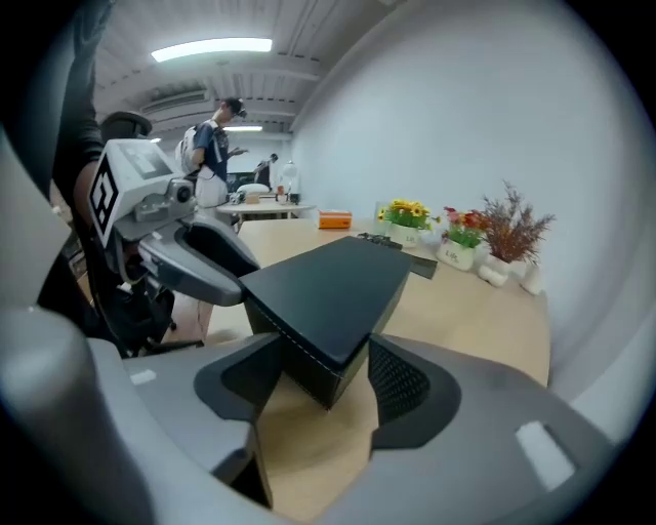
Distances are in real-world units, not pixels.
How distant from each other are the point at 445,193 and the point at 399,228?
0.515m

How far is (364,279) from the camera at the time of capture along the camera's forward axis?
129 millimetres

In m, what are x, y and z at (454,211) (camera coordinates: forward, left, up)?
(0.443, -0.446, 0.172)

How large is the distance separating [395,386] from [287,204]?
55.07 inches

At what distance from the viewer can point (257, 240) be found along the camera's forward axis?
1.687ft

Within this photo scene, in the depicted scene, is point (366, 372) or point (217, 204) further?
point (217, 204)

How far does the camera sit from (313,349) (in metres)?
0.083

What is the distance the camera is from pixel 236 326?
20.0cm

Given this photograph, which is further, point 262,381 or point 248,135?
point 248,135

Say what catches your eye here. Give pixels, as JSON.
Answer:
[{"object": "person", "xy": [216, 145]}]

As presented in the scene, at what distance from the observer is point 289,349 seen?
0.099 meters

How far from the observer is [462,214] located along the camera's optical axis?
0.378m

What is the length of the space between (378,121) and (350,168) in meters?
0.568

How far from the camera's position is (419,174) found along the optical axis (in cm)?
83.8

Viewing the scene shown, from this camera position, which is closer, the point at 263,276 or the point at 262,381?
the point at 262,381

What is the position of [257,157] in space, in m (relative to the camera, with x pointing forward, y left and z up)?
(3.770, 2.021, 2.978)

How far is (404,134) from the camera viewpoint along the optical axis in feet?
2.789

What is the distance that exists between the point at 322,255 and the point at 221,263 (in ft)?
0.409
